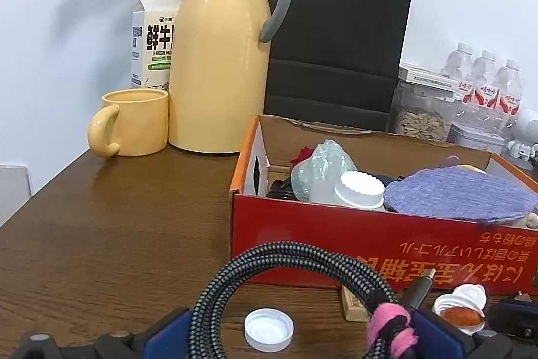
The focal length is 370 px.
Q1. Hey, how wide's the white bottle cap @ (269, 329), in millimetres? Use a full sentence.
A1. From the image, the width of the white bottle cap @ (269, 329) is estimated at 31 mm.

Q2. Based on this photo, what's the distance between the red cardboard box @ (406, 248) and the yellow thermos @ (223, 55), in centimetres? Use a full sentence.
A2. The straight-line distance between the red cardboard box @ (406, 248) and the yellow thermos @ (223, 55) is 33.9 cm.

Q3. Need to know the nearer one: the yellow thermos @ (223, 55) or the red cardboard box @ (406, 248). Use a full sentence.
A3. Of the yellow thermos @ (223, 55) and the red cardboard box @ (406, 248), the one in front from the camera's view is the red cardboard box.

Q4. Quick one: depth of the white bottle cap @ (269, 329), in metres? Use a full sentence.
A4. In this image, the depth of the white bottle cap @ (269, 329) is roughly 0.220 m.

